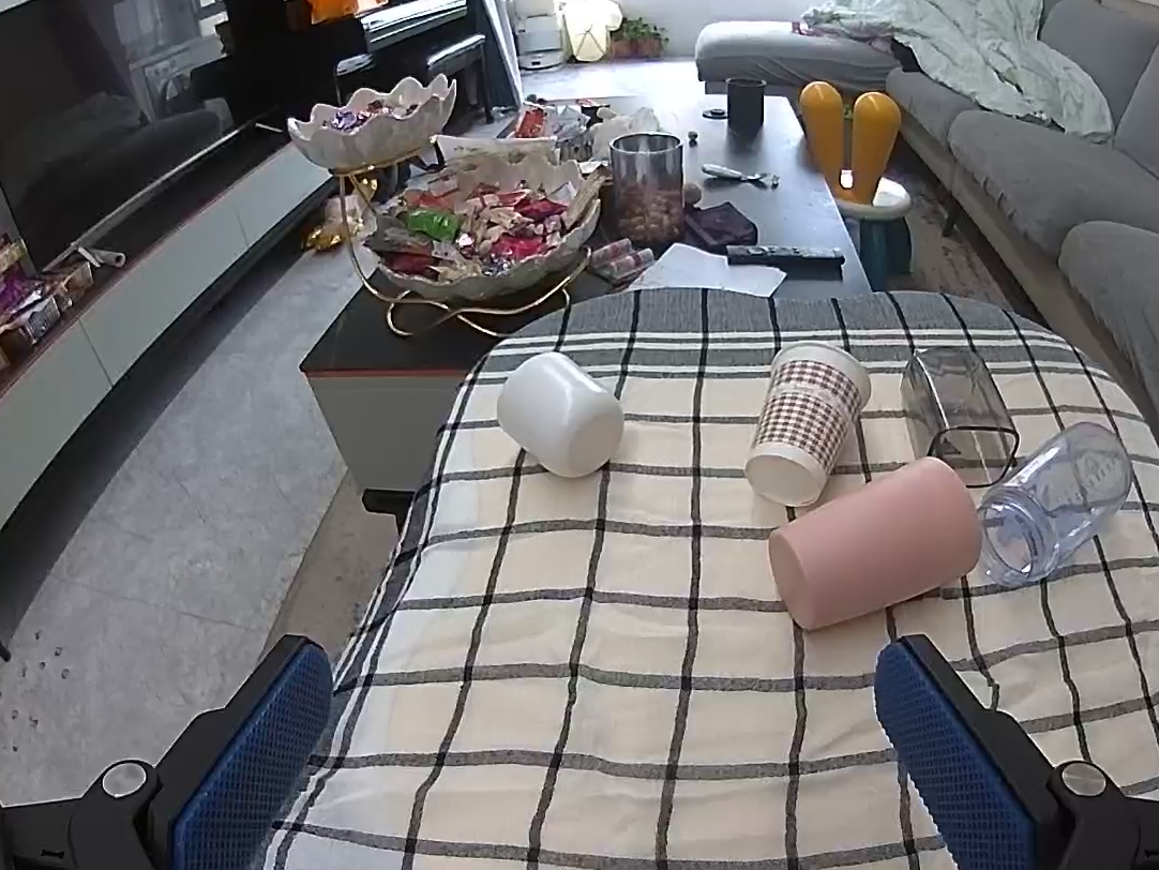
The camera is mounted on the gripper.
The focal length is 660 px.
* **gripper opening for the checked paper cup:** 6 cm
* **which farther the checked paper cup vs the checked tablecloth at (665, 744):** the checked paper cup
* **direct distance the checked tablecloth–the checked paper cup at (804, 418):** 21 cm
